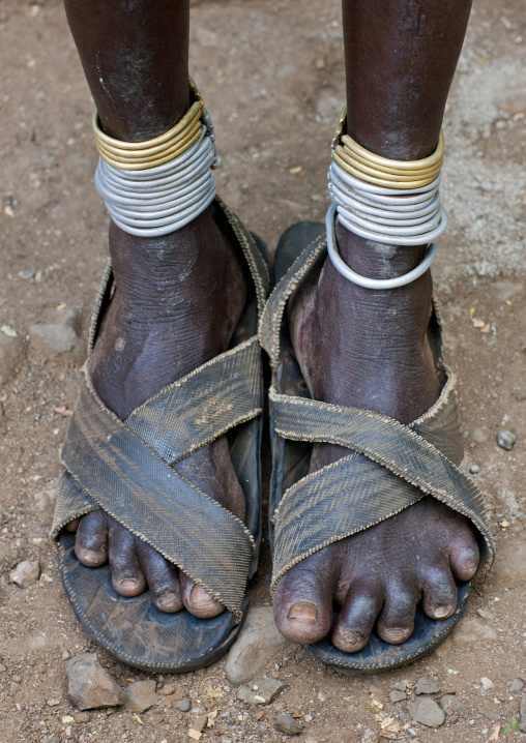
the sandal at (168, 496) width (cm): 10.2
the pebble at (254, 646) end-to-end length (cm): 4.3
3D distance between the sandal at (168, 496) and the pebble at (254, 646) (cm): 8.7
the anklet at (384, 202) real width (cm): 6.5
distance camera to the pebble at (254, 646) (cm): 60.3
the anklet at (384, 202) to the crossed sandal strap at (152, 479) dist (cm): 18.2
